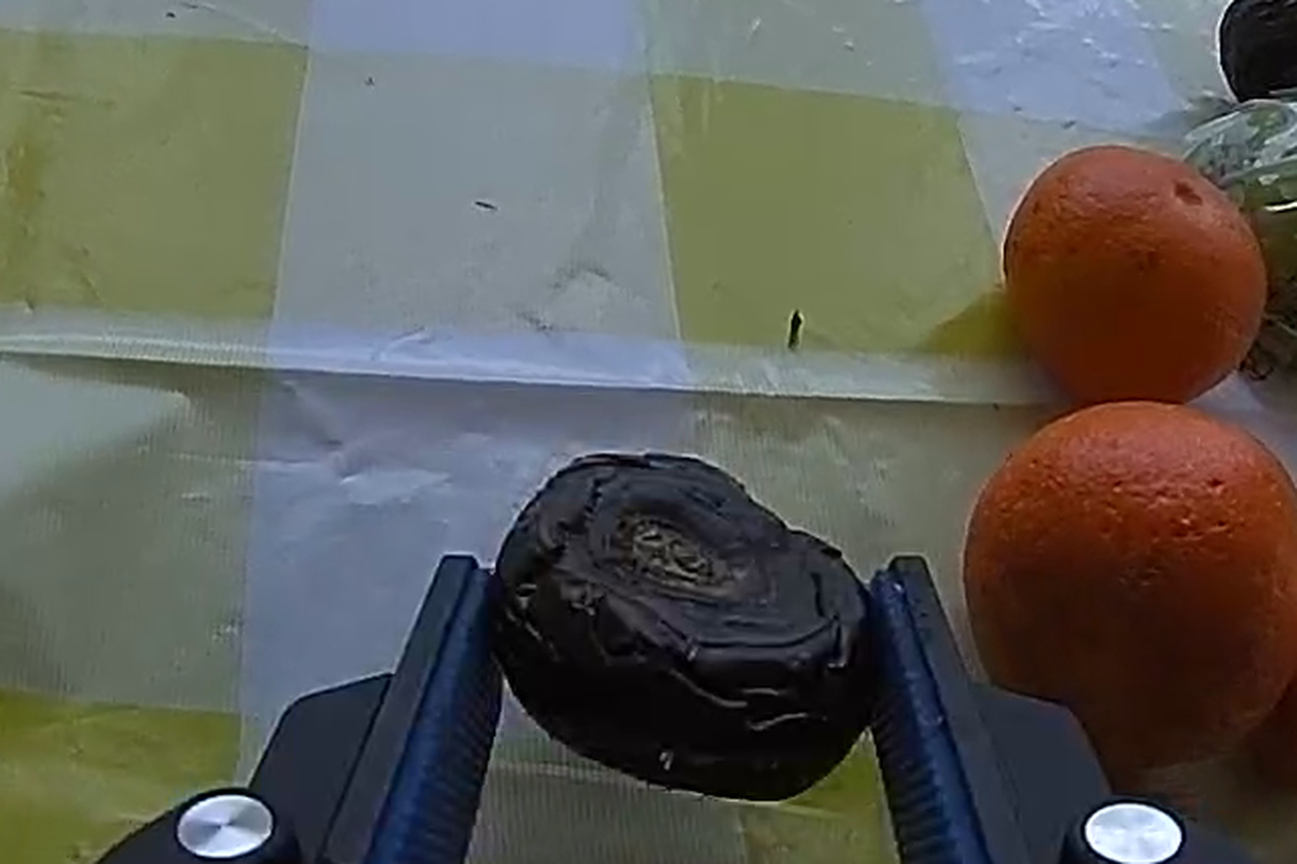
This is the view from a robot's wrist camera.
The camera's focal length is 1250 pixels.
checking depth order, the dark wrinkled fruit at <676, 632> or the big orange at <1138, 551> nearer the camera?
the dark wrinkled fruit
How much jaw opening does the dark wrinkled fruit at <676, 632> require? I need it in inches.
1.5in
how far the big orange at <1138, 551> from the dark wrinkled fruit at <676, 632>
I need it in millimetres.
55mm
